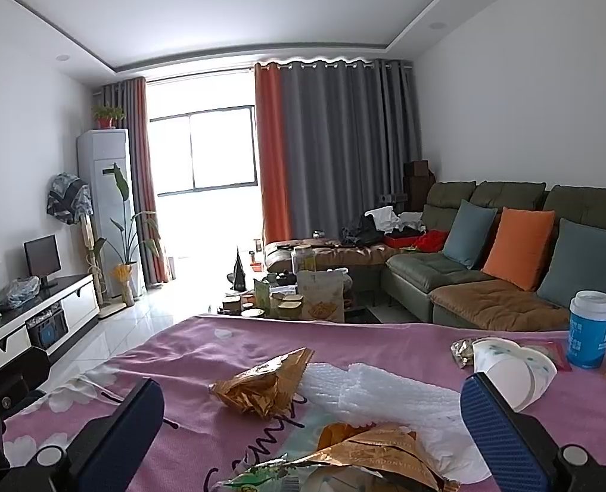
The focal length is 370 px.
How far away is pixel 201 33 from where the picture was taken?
8.824 ft

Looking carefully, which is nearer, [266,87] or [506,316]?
[506,316]

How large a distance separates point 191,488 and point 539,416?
0.891 feet

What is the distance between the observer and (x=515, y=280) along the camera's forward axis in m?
1.56

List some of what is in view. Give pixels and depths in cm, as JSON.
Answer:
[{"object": "gold wrapper", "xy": [379, 454], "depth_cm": 15.9}]

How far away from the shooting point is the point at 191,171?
374.7 centimetres

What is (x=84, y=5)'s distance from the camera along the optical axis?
5.750 ft

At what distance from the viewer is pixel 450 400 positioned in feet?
0.69

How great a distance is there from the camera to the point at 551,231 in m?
1.40

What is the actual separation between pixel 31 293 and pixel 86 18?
196.9 centimetres

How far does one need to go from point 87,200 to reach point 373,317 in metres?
2.67

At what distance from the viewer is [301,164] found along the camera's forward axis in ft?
11.83

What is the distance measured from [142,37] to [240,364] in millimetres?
3161

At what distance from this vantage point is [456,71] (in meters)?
2.71

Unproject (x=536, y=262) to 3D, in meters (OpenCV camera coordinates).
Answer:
(1.077, 0.056, 1.448)

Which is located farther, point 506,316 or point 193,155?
point 193,155

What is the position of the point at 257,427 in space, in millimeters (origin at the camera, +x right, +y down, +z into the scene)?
(-37, 142, 263)

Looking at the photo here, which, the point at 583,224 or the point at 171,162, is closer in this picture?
the point at 583,224
